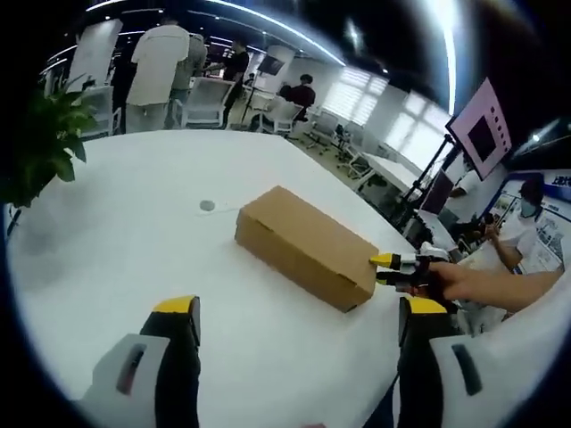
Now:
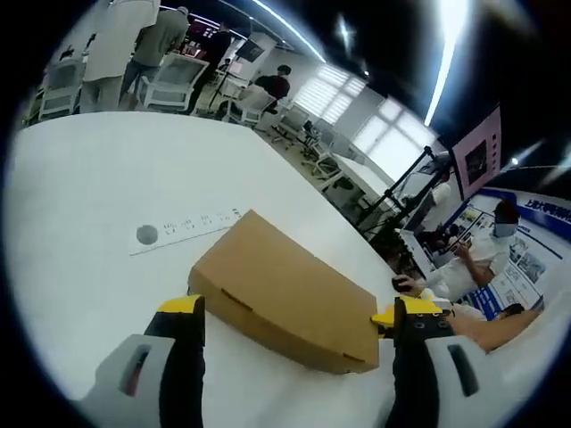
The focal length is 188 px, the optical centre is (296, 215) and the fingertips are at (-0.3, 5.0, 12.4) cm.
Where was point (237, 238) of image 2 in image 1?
[269, 198]
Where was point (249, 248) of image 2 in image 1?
[276, 203]
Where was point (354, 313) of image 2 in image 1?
[354, 252]
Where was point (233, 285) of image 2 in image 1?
[264, 219]
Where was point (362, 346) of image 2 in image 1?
[358, 273]
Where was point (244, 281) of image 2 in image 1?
[271, 218]
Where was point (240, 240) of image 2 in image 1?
[270, 198]
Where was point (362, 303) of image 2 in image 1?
[362, 248]
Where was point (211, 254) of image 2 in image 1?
[251, 203]
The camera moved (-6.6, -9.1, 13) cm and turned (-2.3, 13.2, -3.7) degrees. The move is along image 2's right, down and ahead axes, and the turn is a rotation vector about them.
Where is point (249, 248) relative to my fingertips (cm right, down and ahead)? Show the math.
Match in image 1: (276, 203)
Lens distortion: small
Corrected for the turn = (276, 203) rotated by (2.3, -13.2, 3.7) degrees = (231, 192)
Disparity in y = 192 − 248 = -56 px
Pixels from centre = 192 − 215 = -23 px
Depth = (focal length × move down − pixels from centre × move ahead) ÷ disparity = (188 × (-9.1) − (-23) × 13) ÷ (-56) = (-1710.8 − (-299)) ÷ (-56) = -1411.8 ÷ (-56) = 25.2 cm
Right of the camera ≈ -6.6 cm
Down from the camera ≈ 4.5 cm
Offset = (right, down, depth) − fingertips = (-6.6, 4.5, 25.2) − (-0.3, 5.0, 12.4) = (-6.3, -0.5, 12.8) cm
Is that point where the fingertips would close? no
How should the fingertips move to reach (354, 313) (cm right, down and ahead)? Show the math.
Match in image 1: (354, 252)
Lens distortion: too large to triangulate
Depth by eye ≈ 26.5 cm
Right of the camera ≈ 9.4 cm
Down from the camera ≈ 15.9 cm
Offset = (right, down, depth) − fingertips = (9.4, 15.9, 26.5) − (-0.3, 5.0, 12.4) = (9.7, 10.9, 14.1) cm
Is that point where the fingertips would close? no
